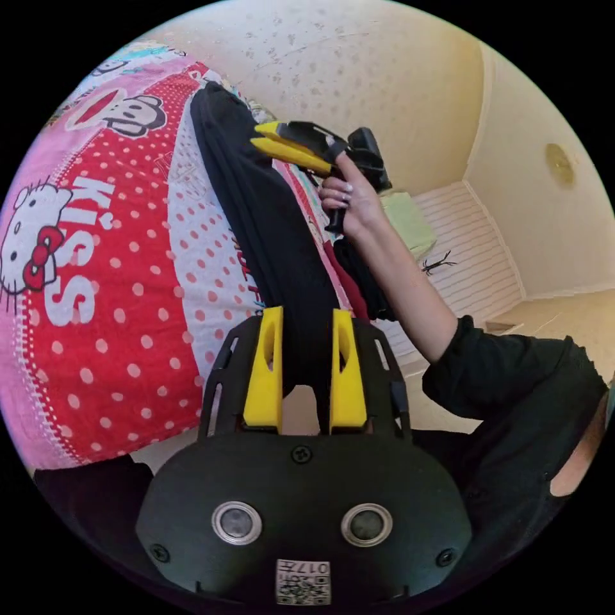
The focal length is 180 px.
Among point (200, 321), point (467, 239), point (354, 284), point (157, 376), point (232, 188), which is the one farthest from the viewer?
point (467, 239)

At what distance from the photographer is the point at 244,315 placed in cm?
16.7

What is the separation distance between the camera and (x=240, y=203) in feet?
0.64

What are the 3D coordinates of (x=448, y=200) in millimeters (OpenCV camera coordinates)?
(2145, -1763, 2004)

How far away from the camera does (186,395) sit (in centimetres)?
10.0

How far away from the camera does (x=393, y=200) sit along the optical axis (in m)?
2.09

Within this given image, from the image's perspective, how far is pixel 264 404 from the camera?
66mm

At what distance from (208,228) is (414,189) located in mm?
3059

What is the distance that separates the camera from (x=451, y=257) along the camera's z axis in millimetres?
2084

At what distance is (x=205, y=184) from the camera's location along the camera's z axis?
175 mm

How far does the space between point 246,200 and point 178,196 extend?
107 mm

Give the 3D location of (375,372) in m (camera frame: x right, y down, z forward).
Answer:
(0.030, 0.028, 0.079)

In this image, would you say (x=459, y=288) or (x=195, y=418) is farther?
(x=459, y=288)

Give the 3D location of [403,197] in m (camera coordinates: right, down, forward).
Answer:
(1.302, -1.627, 2.053)

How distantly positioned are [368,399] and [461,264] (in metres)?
3.01

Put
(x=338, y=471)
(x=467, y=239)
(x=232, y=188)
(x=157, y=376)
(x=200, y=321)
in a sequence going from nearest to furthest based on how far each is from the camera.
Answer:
(x=338, y=471) → (x=157, y=376) → (x=200, y=321) → (x=232, y=188) → (x=467, y=239)

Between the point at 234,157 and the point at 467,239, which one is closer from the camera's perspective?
the point at 234,157

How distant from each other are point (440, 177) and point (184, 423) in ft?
10.95

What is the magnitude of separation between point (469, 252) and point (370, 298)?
102.73 inches

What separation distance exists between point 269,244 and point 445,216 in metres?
3.11

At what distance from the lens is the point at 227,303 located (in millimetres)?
152

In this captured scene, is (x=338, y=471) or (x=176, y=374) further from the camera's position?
(x=176, y=374)

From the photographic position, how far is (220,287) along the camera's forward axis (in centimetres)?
14.9
